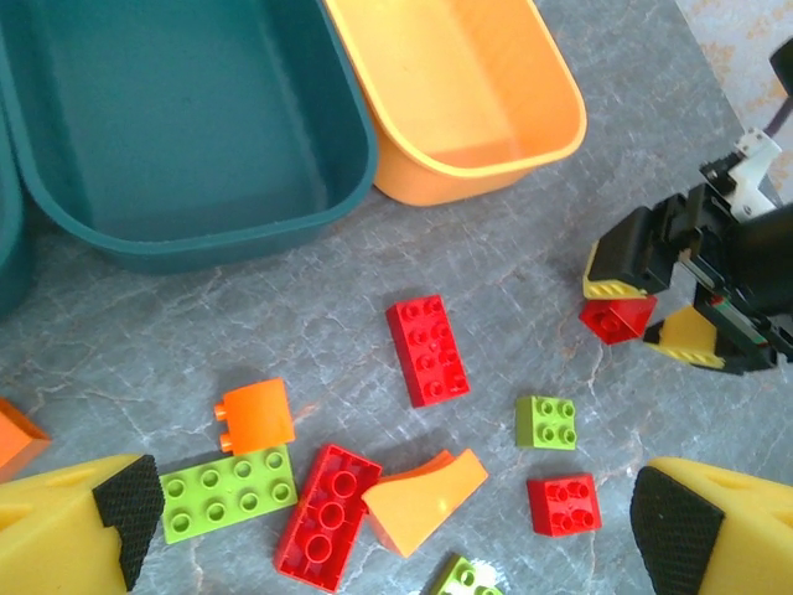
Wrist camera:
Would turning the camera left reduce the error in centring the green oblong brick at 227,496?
yes
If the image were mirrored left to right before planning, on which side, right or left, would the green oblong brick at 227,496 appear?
right
